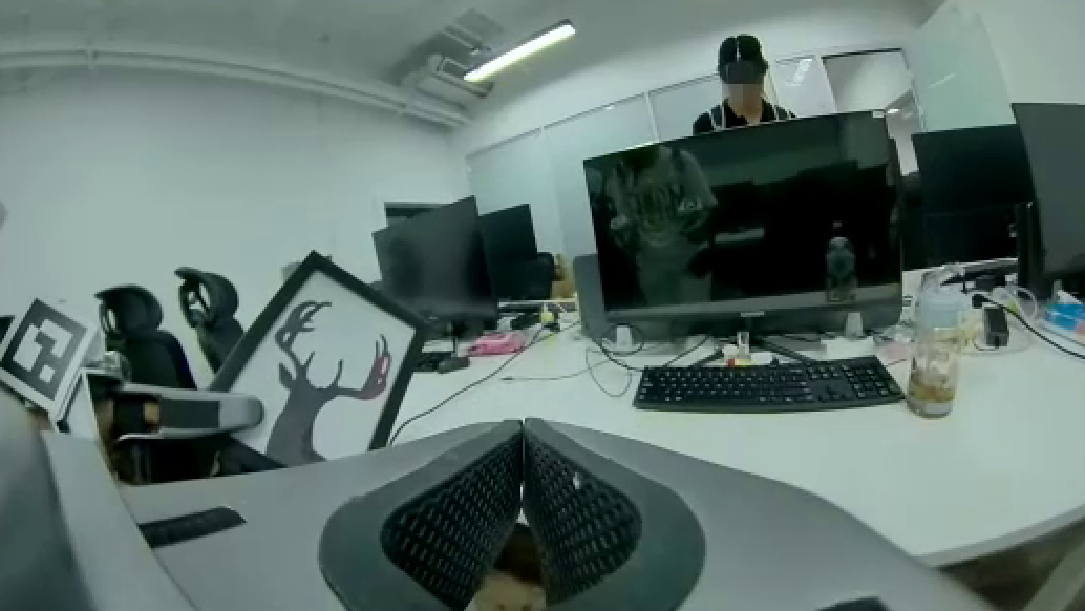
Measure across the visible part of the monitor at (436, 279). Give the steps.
Actual span ≈ 35.9 cm
Endpoints: (423, 214), (445, 321)
Apparent span = √((445 - 423)² + (321 - 214)²) = 109 px
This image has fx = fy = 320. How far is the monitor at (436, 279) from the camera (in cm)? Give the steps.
Depth = focal length × actual span / apparent span = 320 × 35.9 / 109 = 105.4 cm
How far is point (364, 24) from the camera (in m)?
2.475
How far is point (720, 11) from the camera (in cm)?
222.4
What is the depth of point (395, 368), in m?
0.292
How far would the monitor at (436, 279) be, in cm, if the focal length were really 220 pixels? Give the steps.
Depth = focal length × actual span / apparent span = 220 × 35.9 / 109 = 72.5 cm
